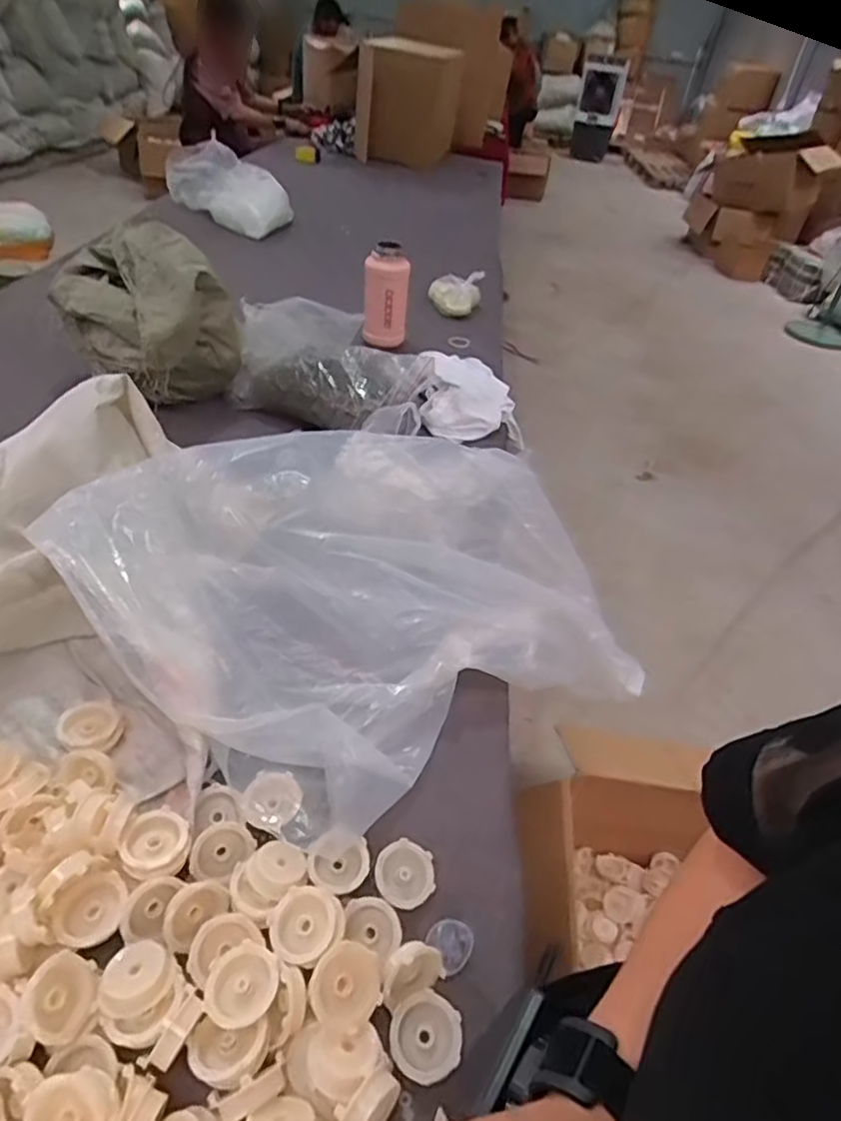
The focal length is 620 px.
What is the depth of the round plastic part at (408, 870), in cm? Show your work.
Edges: (404, 838), (404, 911)
Real size ≈ 6.7 cm
Size in pixels = 911 − 838 = 73 px
Distance from the camera = focal length × real size / size in pixels = 620 × 6.7 / 73 = 56.9 cm
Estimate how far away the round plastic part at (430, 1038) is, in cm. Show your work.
Edges: (427, 989), (427, 1087)
Real size ≈ 7.5 cm
Size in pixels = 1087 − 989 = 98 px
Distance from the camera = focal length × real size / size in pixels = 620 × 7.5 / 98 = 47.4 cm
